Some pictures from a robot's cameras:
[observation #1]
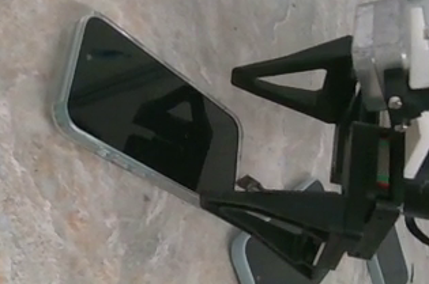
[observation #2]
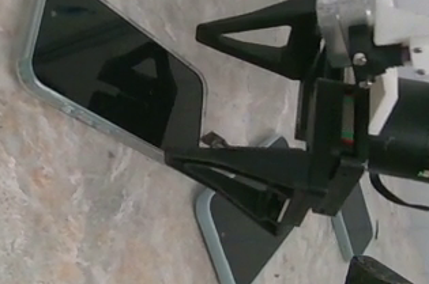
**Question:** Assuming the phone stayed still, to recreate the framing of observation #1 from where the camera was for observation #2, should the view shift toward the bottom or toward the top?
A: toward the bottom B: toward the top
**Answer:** B

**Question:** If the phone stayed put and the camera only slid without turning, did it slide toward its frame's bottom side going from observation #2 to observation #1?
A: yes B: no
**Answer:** B

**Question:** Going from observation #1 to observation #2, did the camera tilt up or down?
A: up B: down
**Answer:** B

